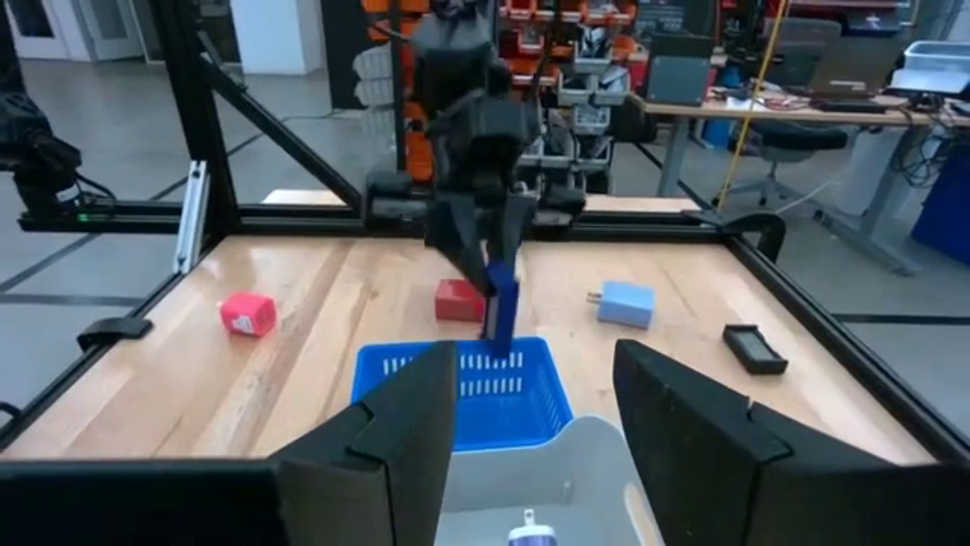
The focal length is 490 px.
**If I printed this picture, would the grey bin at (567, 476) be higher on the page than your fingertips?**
No

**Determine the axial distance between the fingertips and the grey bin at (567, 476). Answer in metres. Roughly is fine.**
0.16 metres

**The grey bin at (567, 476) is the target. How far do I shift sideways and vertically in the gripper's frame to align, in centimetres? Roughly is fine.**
Right: 4 centimetres and down: 18 centimetres

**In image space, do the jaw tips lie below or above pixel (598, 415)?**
Above

